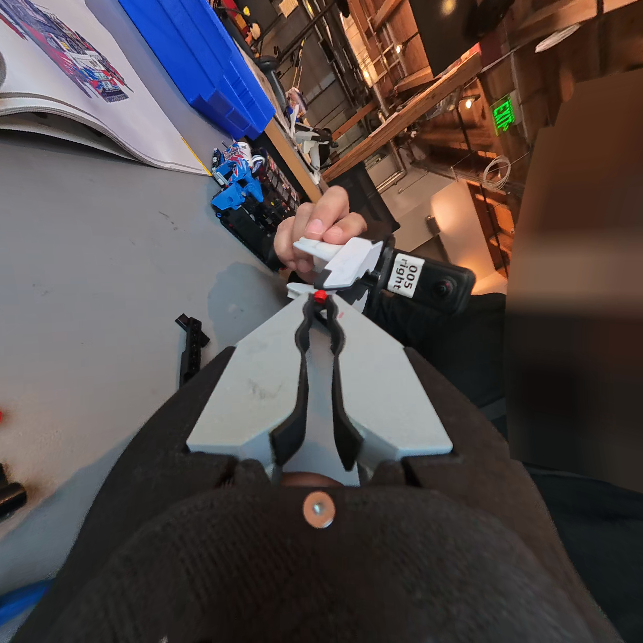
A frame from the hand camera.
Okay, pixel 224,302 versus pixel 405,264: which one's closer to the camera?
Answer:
pixel 224,302
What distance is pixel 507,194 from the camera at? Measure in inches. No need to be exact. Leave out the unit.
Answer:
169
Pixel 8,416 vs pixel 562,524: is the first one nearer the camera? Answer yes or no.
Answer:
yes
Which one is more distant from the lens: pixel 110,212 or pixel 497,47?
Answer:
pixel 497,47
